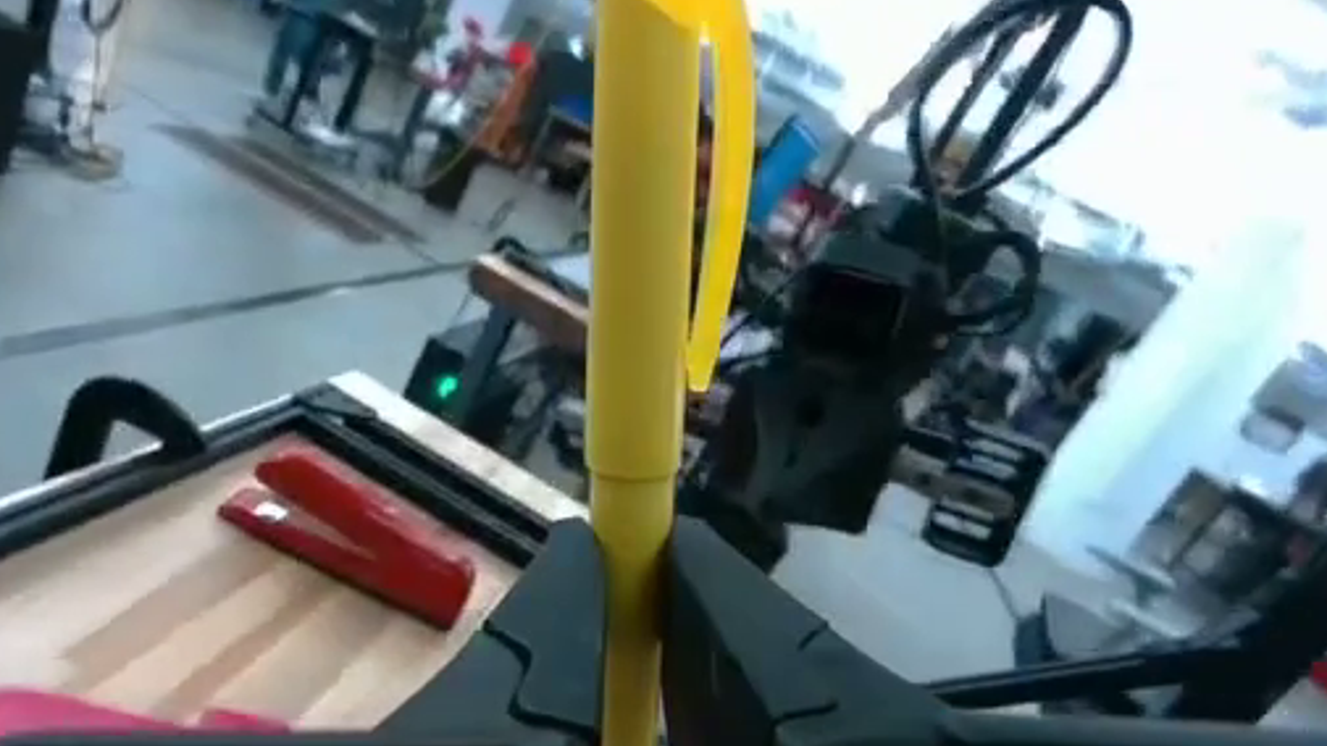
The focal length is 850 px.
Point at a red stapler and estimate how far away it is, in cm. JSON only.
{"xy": [327, 516], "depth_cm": 58.5}
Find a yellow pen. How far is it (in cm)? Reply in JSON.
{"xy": [671, 1], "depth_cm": 8.0}
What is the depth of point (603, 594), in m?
0.085
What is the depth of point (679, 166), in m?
0.086
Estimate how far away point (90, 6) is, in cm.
386.7
